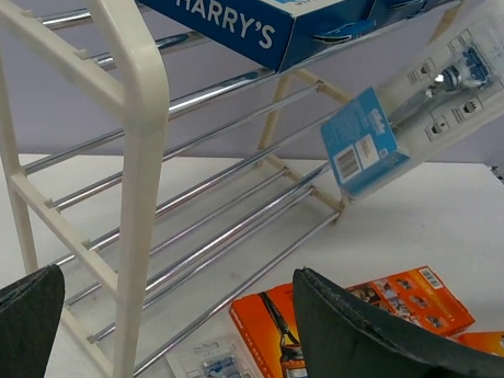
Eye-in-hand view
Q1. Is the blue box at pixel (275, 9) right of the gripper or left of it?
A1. Right, as far as I can tell.

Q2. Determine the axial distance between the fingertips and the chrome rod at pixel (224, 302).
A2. 7.7 in.

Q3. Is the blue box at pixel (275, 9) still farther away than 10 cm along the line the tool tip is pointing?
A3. Yes

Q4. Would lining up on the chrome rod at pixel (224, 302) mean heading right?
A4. Yes

